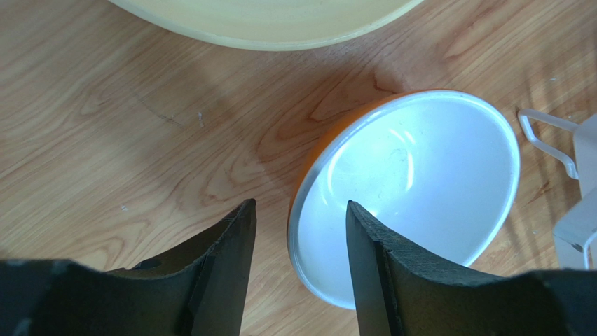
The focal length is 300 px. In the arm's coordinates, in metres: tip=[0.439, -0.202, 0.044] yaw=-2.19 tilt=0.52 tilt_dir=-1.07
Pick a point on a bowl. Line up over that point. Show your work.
Bowl: pixel (414, 190)
Spot straight below the gripper: (288, 179)
Error right in the image ≈ 0.075 m
Error up in the image ≈ -0.007 m
Image right, in the arm's axes = (cos(yaw), sin(yaw)) = (cos(-2.19), sin(-2.19)) = (-0.580, -0.814)
Image up, in the arm's axes = (-sin(yaw), cos(yaw)) = (0.814, -0.580)
Move = error right × image right + error up × image up = 0.075 × (-0.580, -0.814) + (-0.007) × (0.814, -0.580) = (-0.049, -0.057) m
New position = tip + move = (0.439, -0.202) + (-0.049, -0.057) = (0.390, -0.259) m
Length of the move = √((-0.049)² + (-0.057)²) = 0.075 m
Lined up before moving (within 0.02 m)? 0.075 ≥ 0.02, so no
